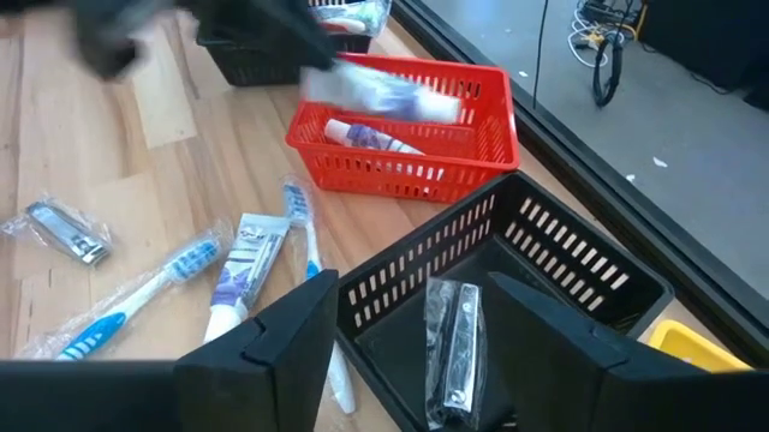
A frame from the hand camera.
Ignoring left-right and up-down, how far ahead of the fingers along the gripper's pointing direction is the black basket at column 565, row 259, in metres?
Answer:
Looks like 0.121 m.
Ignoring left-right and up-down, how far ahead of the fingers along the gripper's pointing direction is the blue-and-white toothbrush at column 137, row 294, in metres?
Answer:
Looks like 0.110 m.
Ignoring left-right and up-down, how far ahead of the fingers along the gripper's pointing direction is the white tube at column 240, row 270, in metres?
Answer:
Looks like 0.118 m.
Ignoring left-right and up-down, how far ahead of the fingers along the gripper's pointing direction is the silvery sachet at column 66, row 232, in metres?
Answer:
Looks like 0.144 m.
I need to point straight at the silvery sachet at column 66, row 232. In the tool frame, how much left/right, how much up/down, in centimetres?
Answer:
It's 22.3 cm to the left and 4.5 cm down in the gripper's frame.
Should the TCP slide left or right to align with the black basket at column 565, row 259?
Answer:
I'm going with right.
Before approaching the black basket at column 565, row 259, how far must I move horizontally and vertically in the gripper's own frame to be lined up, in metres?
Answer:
Aligning the claw with the black basket at column 565, row 259 in the tool frame takes 0.103 m to the right and 0.054 m down.
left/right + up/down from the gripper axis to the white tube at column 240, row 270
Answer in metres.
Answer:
The in-plane displacement from the gripper axis to the white tube at column 240, row 270 amounts to 0.098 m to the left and 0.060 m down.
